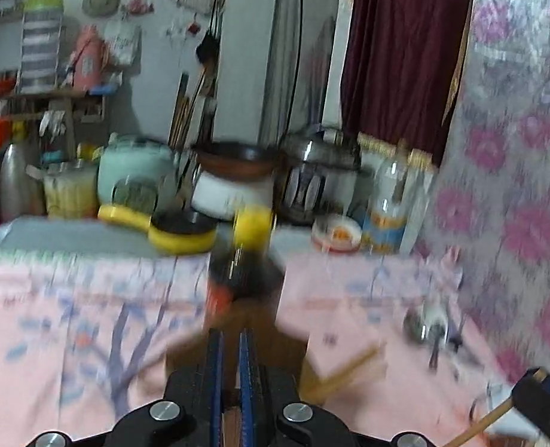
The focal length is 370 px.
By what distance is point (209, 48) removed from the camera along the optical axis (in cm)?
216.1

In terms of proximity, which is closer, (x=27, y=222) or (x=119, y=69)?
(x=27, y=222)

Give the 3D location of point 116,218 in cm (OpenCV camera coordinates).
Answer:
(-36.9, -1.5, 80.4)

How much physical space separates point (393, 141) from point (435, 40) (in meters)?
0.34

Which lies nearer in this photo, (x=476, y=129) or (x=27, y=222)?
(x=476, y=129)

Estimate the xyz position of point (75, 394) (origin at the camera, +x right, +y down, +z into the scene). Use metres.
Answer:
(-0.250, 0.218, 0.382)

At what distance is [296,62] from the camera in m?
2.20

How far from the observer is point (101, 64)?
178.9 centimetres

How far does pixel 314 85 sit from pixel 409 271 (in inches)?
71.80

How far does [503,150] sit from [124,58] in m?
2.14

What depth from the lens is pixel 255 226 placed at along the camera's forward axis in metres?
0.33

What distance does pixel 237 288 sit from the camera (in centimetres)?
32.8

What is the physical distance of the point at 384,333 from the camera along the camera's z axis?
61.3 cm

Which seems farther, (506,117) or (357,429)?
(506,117)

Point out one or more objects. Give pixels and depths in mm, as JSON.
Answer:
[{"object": "blurred brown box", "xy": [290, 354], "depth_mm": 348}, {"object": "yellow cap", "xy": [253, 228], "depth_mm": 329}]

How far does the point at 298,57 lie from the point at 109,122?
4.173 feet

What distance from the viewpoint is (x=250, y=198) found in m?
0.95

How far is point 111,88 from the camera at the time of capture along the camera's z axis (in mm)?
1859
